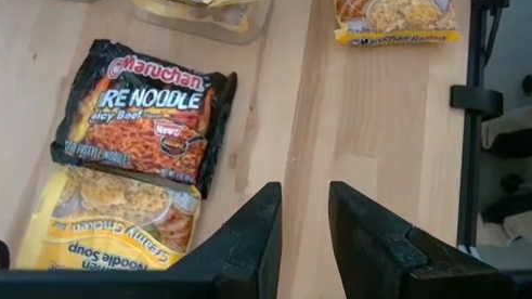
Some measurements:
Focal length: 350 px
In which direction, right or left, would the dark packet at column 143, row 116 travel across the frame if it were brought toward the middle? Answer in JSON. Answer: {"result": "right"}
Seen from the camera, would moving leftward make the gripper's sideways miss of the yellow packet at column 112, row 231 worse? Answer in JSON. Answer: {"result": "no"}
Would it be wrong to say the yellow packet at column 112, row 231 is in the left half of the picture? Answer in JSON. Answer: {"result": "no"}
